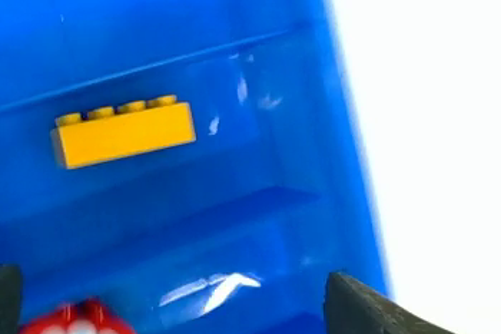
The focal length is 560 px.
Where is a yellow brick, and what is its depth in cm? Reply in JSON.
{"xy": [136, 132], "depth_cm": 26.6}
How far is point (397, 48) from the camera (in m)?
0.360
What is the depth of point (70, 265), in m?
0.286
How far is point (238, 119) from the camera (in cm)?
31.9
